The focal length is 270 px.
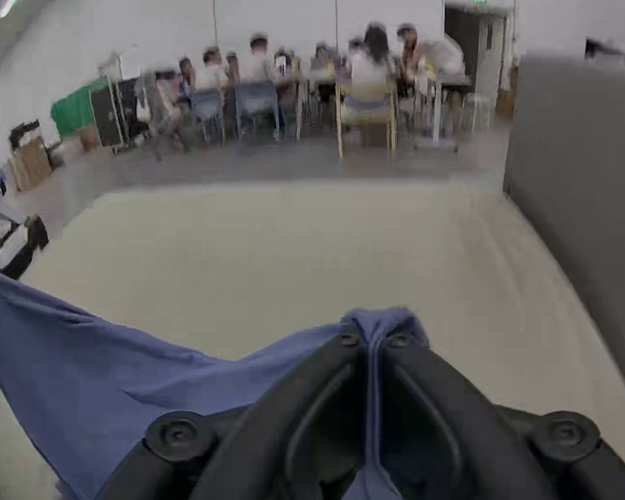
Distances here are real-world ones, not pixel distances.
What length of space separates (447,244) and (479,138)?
3.755m

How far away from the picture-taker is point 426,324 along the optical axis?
0.555m

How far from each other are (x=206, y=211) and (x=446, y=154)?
2.799m

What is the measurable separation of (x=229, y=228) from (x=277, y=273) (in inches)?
13.64

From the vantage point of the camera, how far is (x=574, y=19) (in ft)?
7.878

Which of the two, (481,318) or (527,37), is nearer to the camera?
(481,318)

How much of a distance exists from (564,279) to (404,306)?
456 mm

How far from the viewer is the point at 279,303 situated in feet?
2.240

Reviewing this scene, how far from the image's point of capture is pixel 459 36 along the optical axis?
3.655 m

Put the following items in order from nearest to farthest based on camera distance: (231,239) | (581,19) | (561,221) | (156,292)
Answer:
(561,221) < (156,292) < (231,239) < (581,19)

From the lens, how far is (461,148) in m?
3.017

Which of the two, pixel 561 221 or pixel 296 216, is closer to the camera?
pixel 561 221

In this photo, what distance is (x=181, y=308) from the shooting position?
2.302ft

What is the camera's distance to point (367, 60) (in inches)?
76.22

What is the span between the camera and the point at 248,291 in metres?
0.729

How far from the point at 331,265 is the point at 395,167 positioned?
2.199 m

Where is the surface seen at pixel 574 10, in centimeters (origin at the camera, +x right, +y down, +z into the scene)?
(535.8, -504.4, 226.4)

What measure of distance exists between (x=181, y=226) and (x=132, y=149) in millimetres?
4738

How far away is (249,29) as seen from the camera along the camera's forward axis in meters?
4.237

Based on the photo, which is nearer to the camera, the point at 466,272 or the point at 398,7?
the point at 466,272

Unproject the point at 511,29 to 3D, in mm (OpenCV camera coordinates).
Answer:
(3761, -4333, 3160)

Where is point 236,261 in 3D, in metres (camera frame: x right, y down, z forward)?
(-0.236, 0.038, 0.839)

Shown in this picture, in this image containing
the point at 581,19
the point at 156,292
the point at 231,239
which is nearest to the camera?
the point at 156,292
